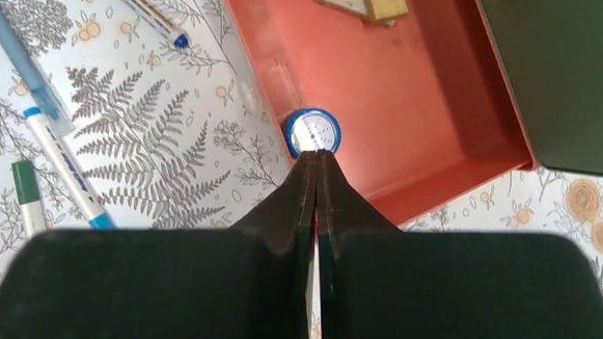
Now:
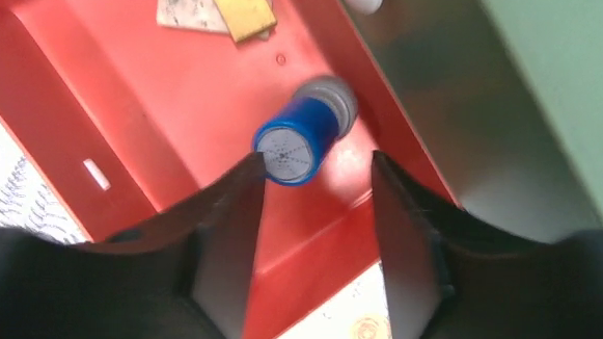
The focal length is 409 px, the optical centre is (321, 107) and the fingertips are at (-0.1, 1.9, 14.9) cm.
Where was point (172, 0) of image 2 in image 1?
out of view
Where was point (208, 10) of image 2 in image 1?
out of view
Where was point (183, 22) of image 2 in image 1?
[335, 0]
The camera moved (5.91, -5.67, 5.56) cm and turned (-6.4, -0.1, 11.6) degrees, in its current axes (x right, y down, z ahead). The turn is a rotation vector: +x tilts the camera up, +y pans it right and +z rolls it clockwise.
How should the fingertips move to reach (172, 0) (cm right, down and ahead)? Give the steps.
Same point in image 1: out of view, so can't triangulate
Depth ≈ 19.5 cm
Right of the camera = (x − centre x) × depth ÷ focal length = (172 − 321) × 19.5 ÷ 409 = -7.1 cm
Down from the camera = (y − centre y) × depth ÷ focal length = (0 − 107) × 19.5 ÷ 409 = -5.1 cm
Offset = (right, down, depth) − fingertips = (-7.1, -5.1, 19.5) − (-0.1, 1.9, 14.9) = (-7.0, -7.0, 4.6) cm
Between the fingers? no
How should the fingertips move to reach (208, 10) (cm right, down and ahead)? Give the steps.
Same point in image 1: out of view, so can't triangulate
Depth ≈ 19.6 cm
Right of the camera = (x − centre x) × depth ÷ focal length = (208 − 321) × 19.6 ÷ 409 = -5.4 cm
Down from the camera = (y − centre y) × depth ÷ focal length = (10 − 107) × 19.6 ÷ 409 = -4.6 cm
Offset = (right, down, depth) − fingertips = (-5.4, -4.6, 19.6) − (-0.1, 1.9, 14.9) = (-5.3, -6.5, 4.7) cm
Between the fingers? no
